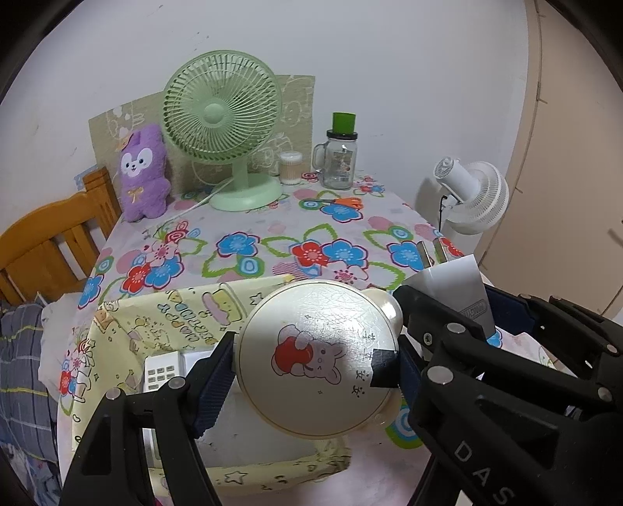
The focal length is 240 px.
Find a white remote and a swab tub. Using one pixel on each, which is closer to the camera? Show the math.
White remote: pixel (160, 372), depth ≈ 18.7 cm
Swab tub: pixel (291, 167), depth ≈ 54.3 cm
Depths: 18.7 < 54.3
Closer to the camera: white remote
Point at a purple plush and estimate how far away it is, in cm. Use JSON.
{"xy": [142, 171], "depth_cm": 38.9}
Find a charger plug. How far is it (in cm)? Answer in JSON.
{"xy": [455, 280], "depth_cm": 10.1}
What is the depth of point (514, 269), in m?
0.944
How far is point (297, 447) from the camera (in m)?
0.172
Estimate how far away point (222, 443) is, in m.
0.166
